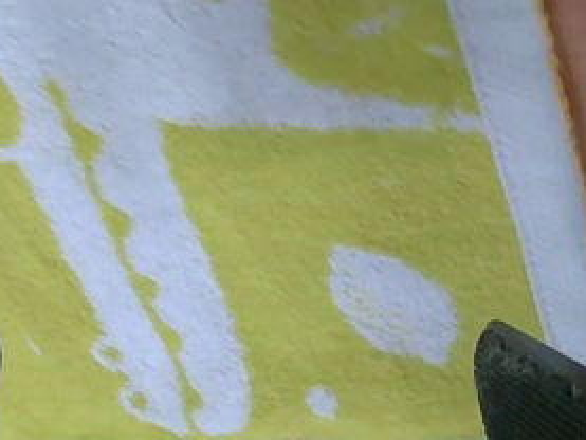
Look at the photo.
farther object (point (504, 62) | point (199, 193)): point (199, 193)
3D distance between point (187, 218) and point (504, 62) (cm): 8.9
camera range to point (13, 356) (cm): 27.4
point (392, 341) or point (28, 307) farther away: point (28, 307)
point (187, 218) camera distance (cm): 20.8
